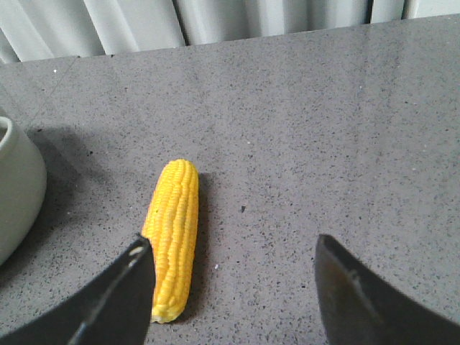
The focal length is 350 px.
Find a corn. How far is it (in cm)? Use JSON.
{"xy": [169, 228], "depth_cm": 29.9}
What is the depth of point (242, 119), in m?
0.455
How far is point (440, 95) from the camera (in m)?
0.419
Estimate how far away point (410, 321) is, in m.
0.068
